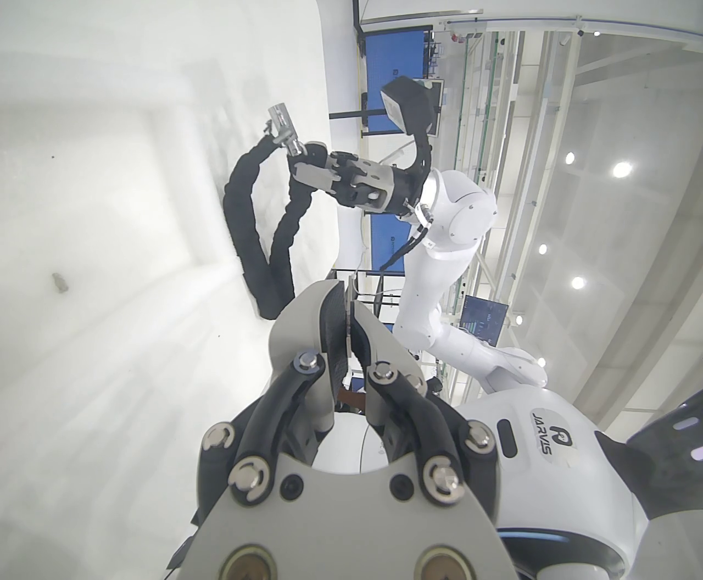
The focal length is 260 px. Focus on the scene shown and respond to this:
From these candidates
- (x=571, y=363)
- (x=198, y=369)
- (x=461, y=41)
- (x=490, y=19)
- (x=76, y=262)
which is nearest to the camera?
(x=76, y=262)

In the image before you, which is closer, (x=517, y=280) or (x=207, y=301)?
(x=207, y=301)

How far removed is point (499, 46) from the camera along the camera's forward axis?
3649 mm

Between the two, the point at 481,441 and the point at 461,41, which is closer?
the point at 481,441

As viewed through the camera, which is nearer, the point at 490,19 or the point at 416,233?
the point at 416,233

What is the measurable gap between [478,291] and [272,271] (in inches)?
235.91

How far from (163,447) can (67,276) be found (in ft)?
0.585

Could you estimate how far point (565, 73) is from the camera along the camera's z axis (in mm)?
3334

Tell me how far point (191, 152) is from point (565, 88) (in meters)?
5.443

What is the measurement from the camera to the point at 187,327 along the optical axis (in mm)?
261

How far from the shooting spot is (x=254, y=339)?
38.5 centimetres

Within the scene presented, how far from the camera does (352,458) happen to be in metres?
0.473

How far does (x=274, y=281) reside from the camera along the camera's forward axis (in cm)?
38.9

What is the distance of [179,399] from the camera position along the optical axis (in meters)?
0.254

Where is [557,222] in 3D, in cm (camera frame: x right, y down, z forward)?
(345.1, -119.4, 407.1)

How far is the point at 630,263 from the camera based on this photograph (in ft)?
10.122

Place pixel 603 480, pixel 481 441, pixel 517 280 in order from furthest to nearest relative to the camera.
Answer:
1. pixel 517 280
2. pixel 603 480
3. pixel 481 441

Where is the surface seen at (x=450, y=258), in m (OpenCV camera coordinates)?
(0.167, -0.059, 0.407)

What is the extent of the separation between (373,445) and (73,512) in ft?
1.424

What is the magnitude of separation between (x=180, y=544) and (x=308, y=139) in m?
0.661

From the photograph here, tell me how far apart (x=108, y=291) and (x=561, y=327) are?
213.23 inches

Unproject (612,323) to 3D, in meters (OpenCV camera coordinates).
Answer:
(3.647, 0.354, 3.333)

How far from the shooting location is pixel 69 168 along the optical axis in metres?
0.140
